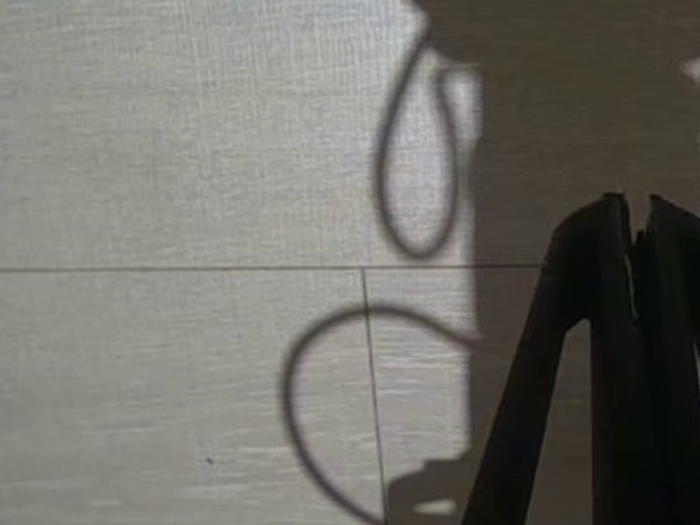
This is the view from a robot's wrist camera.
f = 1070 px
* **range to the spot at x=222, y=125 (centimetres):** 45.4
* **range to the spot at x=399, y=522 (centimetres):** 51.2
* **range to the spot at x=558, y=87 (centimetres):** 42.2
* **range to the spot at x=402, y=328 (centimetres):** 47.3
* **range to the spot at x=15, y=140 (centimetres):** 47.4
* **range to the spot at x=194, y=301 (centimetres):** 48.7
